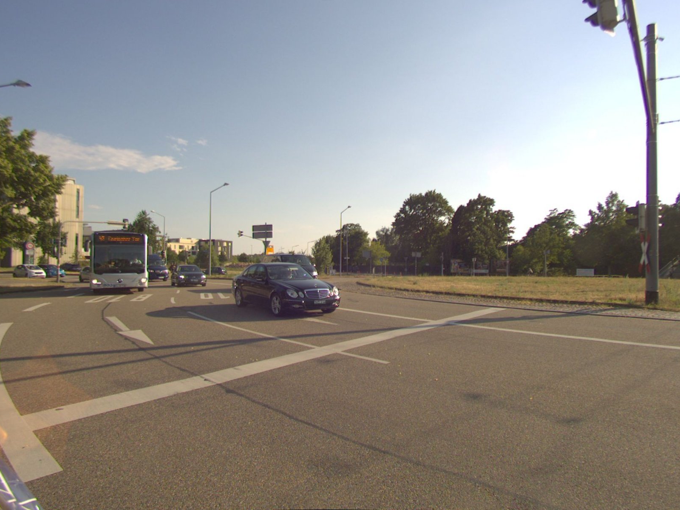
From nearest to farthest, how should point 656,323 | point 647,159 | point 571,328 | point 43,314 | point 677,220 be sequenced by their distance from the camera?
point 571,328
point 656,323
point 43,314
point 647,159
point 677,220

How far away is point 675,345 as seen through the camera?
302 inches

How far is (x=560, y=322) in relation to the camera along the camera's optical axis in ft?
34.0

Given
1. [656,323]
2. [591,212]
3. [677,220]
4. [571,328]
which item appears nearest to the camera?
[571,328]

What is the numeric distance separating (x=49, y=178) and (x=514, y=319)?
89.0 feet

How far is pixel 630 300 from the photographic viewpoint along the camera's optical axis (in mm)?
13251

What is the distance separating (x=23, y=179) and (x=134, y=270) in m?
10.1

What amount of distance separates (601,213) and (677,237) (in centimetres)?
980

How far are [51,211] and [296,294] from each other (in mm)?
23944

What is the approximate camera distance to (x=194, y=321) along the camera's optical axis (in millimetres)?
10447

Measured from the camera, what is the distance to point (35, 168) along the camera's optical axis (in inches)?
968

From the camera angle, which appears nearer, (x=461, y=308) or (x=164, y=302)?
(x=461, y=308)

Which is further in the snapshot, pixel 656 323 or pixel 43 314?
pixel 43 314

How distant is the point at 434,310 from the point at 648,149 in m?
8.29

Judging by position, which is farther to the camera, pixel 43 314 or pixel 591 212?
pixel 591 212

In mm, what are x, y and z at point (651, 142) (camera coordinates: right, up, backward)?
(9643, 3395, -13361)

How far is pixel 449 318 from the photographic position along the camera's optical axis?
436 inches

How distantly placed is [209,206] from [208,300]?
3375 cm

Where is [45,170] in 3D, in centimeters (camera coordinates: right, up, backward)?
(-1778, 496, -2512)

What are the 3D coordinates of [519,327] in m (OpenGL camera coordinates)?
(3.93, -1.55, -9.43)

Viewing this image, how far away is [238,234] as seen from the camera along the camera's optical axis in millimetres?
56463

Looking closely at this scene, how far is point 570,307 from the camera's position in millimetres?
13008

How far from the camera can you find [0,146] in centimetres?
2282
